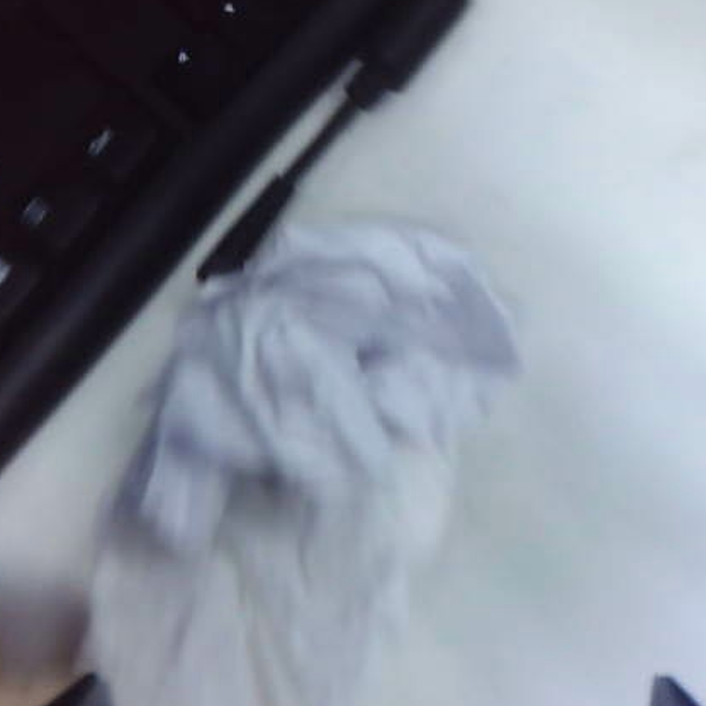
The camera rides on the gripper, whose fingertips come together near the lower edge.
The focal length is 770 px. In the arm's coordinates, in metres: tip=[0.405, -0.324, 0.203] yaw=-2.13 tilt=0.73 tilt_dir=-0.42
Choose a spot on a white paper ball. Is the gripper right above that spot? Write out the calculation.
White paper ball: pixel (308, 476)
Spot straight below the gripper: (459, 615)
Offset right in the picture ≈ -0.040 m
Offset up in the picture ≈ 0.034 m
Picture right, in the arm's axes = (cos(yaw), sin(yaw)) = (cos(-2.13), sin(-2.13)) = (-0.531, -0.848)
Picture up, in the arm's axes = (-sin(yaw), cos(yaw)) = (0.848, -0.531)
Move = offset right * picture right + offset up * picture up = -0.040 * (-0.531, -0.848) + 0.034 * (0.848, -0.531) = (0.050, 0.016) m
Target = tip + move = (0.405, -0.324) + (0.050, 0.016) = (0.455, -0.308) m
Length of the move = sqrt(0.050^2 + 0.016^2) = 0.052 m
Lined up (within 0.02 m)? 0.052 >= 0.02, so no
